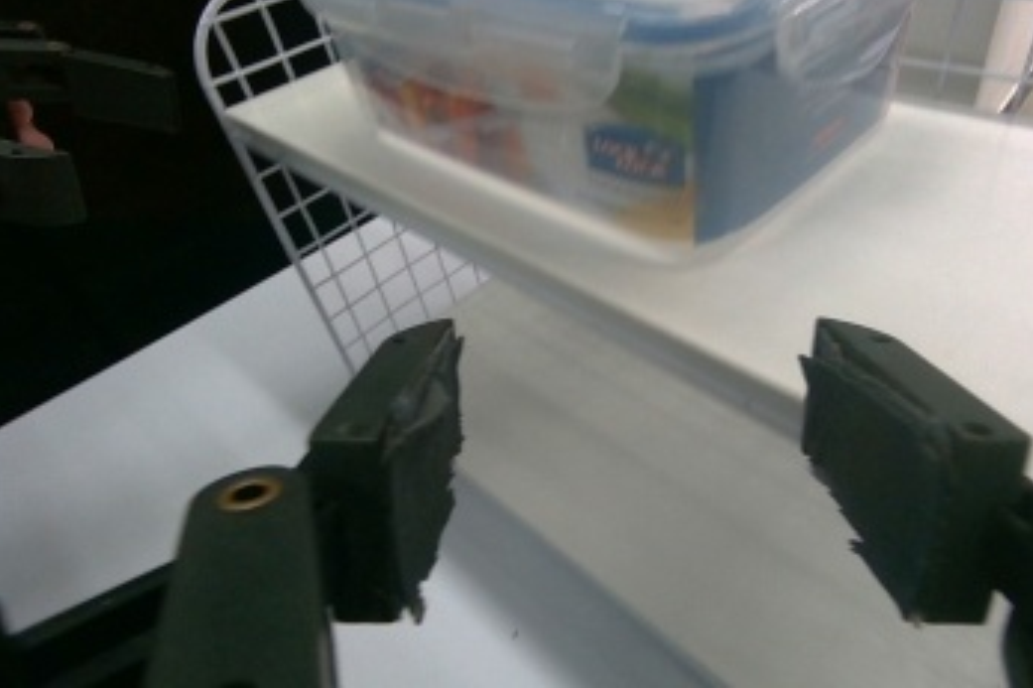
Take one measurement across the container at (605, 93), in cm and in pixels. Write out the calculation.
Physical size ≈ 18.3 cm
Opposite edges: (376, 114), (882, 114)
Apparent size = 882 − 376 = 506 px
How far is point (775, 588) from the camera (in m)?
0.30
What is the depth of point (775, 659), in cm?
27.4
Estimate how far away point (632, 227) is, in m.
0.18
